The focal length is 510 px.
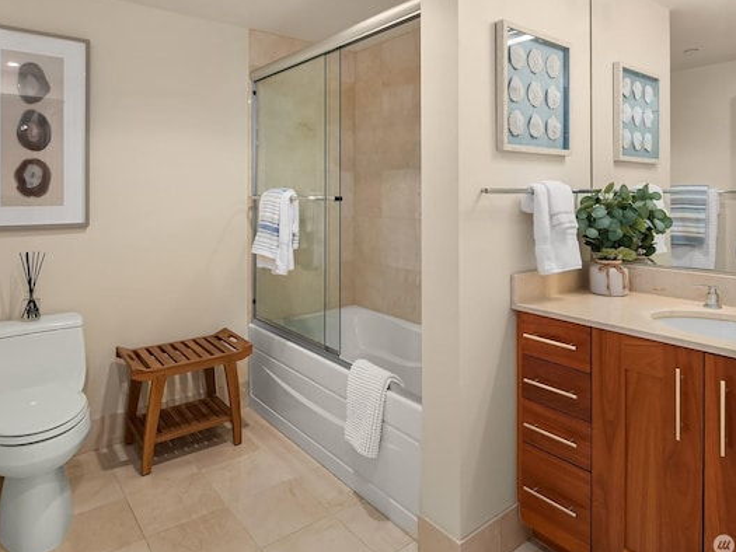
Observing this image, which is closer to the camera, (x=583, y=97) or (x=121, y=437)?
(x=583, y=97)

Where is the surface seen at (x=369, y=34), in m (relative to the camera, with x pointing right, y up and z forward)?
(0.01, 1.04, 2.17)

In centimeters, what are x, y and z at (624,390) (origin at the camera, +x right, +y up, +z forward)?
(80, -35, 157)

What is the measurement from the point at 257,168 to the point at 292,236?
69 cm

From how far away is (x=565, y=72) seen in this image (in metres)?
2.00

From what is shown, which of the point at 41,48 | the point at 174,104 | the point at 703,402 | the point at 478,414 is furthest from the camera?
the point at 174,104

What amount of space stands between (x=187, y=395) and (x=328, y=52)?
2.08 meters

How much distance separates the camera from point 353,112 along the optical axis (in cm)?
328

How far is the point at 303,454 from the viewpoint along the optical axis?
2.66 m

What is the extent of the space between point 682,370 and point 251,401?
8.09 feet

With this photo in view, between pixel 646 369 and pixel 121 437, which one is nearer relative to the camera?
pixel 646 369

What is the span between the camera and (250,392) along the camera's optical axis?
10.6 ft

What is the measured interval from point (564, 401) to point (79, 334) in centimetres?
218

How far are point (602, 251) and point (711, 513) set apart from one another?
3.28ft

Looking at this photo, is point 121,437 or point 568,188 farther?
point 121,437

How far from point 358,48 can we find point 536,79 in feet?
5.28

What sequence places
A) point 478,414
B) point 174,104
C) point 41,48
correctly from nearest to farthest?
point 478,414 < point 41,48 < point 174,104

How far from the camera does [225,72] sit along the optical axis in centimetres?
297

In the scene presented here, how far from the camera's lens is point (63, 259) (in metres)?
2.55

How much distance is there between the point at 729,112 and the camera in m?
1.82

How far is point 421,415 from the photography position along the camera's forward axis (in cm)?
191

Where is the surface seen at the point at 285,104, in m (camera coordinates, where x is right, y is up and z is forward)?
(-0.49, 1.01, 2.96)

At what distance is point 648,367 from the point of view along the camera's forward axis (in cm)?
150
